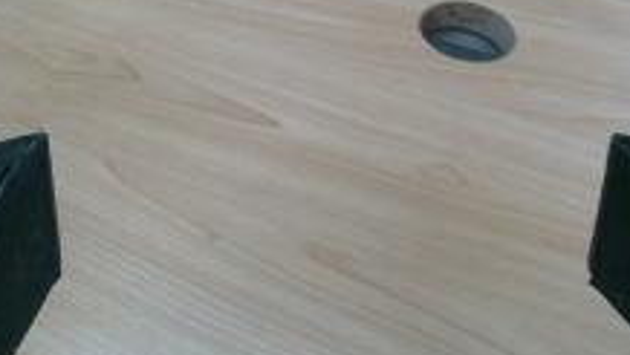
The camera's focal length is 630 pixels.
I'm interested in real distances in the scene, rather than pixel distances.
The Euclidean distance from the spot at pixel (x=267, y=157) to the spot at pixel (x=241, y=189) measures 2.0 centimeters.
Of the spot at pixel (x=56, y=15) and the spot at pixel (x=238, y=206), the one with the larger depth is the spot at pixel (x=56, y=15).
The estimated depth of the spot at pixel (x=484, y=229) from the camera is 25.2 centimeters.
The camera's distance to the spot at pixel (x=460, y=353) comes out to 22.1 centimeters.
